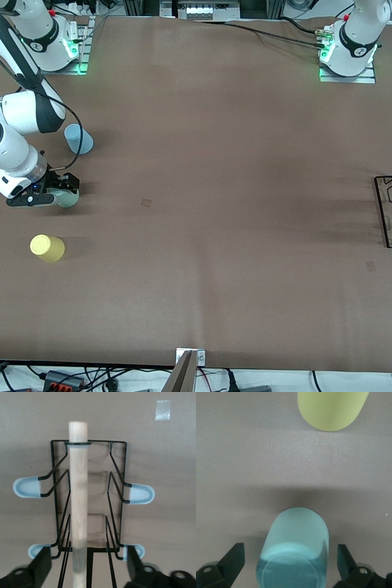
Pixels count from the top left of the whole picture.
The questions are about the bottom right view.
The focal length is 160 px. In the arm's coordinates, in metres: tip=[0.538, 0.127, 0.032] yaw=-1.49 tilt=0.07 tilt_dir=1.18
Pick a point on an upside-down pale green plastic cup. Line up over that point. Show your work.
Upside-down pale green plastic cup: at (293, 551)
Spot straight below the gripper: (292, 548)
Offset right in the picture ≈ 0.008 m
Offset up in the picture ≈ 0.018 m
Picture right, in the arm's axes = (cos(yaw), sin(yaw)) = (cos(-1.49), sin(-1.49)) = (0.081, -0.997)
Picture up, in the arm's axes = (-sin(yaw), cos(yaw)) = (0.997, 0.081)
Move = offset right × picture right + offset up × picture up = 0.008 × (0.081, -0.997) + 0.018 × (0.997, 0.081) = (0.019, -0.007) m
Goal = tip + move = (0.538, 0.127) + (0.019, -0.007) = (0.557, 0.120) m
Length of the move = √(0.019² + (-0.007)²) = 0.02025 m
Lined up before moving (within 0.02 m)? 0.02025 ≥ 0.02, so no
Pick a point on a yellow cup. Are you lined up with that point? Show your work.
Yellow cup: at (332, 408)
Spot straight below the gripper: (292, 548)
Offset right in the picture ≈ 0.040 m
Offset up in the picture ≈ 0.133 m
Picture right, in the arm's axes = (cos(yaw), sin(yaw)) = (cos(-1.49), sin(-1.49)) = (0.081, -0.997)
Picture up, in the arm's axes = (-sin(yaw), cos(yaw)) = (0.997, 0.081)
Move = offset right × picture right + offset up × picture up = 0.040 × (0.081, -0.997) + 0.133 × (0.997, 0.081) = (0.136, -0.029) m
Goal = tip + move = (0.538, 0.127) + (0.136, -0.029) = (0.674, 0.098) m
Length of the move = √(0.136² + (-0.029)²) = 0.139 m
Lined up (within 0.02 m)? 0.139 ≥ 0.02, so no
